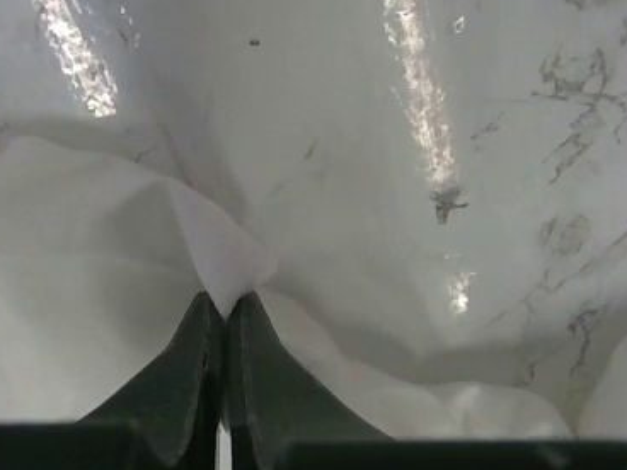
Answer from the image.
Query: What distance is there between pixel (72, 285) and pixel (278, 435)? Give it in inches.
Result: Roughly 3.7 in in a straight line.
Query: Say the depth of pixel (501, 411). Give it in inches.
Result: 7.2 in.
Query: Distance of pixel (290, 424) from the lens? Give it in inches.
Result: Around 3.0 in.
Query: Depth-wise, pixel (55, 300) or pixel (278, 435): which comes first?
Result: pixel (278, 435)
